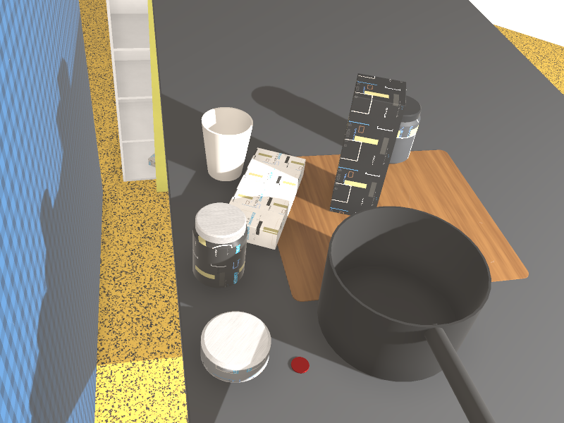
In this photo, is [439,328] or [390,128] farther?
[390,128]

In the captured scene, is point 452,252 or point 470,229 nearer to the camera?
point 452,252

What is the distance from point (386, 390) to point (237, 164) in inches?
16.95

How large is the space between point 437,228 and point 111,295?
1.17m

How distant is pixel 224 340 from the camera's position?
0.70 metres

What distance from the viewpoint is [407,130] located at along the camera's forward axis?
100.8 cm

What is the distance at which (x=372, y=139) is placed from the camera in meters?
0.85

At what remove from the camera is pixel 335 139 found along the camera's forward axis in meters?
1.10

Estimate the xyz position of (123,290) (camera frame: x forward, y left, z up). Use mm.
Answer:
(1722, 464, -231)

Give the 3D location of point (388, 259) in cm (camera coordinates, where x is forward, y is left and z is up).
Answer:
(85.7, -15.4, -6.9)

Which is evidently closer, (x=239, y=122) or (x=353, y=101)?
(x=353, y=101)

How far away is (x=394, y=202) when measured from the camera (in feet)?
3.22

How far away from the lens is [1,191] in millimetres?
658

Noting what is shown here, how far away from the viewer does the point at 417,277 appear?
856 millimetres

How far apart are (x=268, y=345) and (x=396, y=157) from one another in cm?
47.7

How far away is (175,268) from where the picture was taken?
2.722 ft

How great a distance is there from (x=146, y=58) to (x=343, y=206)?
1.35 meters
